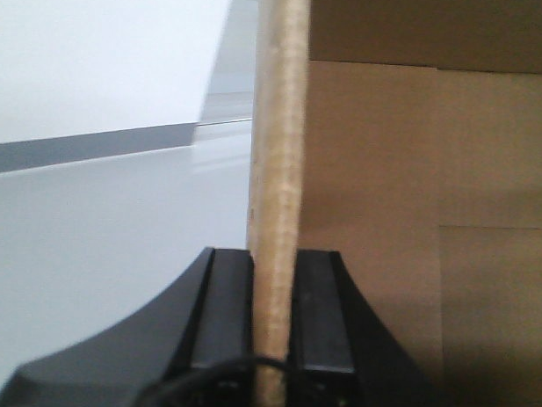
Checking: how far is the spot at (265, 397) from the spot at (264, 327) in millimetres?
My estimate is 12 mm.
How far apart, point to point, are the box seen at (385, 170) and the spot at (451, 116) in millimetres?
Roughly 74 mm in a straight line.
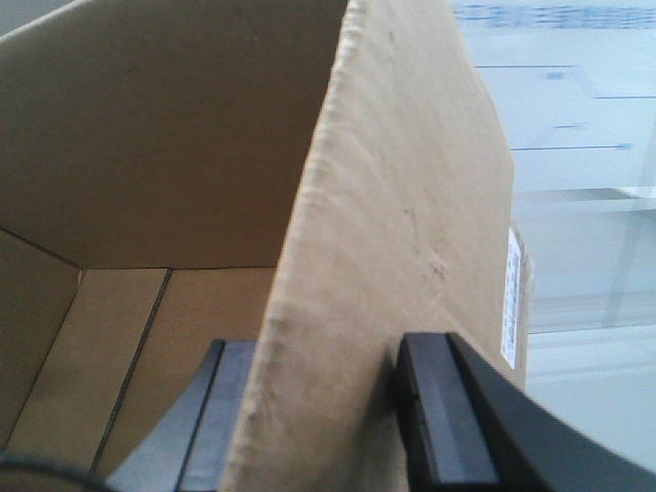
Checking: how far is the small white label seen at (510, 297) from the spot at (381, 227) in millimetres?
My estimate is 147 mm.
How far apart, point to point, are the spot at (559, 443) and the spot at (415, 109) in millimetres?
Roughly 86 mm in a straight line.
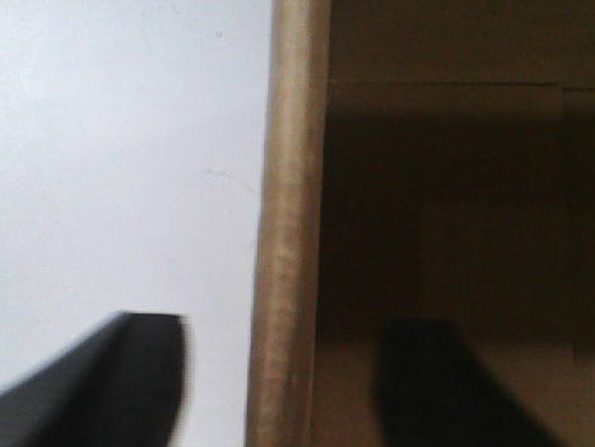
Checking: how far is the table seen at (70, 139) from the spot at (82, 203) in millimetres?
My estimate is 40 mm.
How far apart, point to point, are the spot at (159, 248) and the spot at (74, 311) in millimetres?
Roughly 57 mm in a straight line.
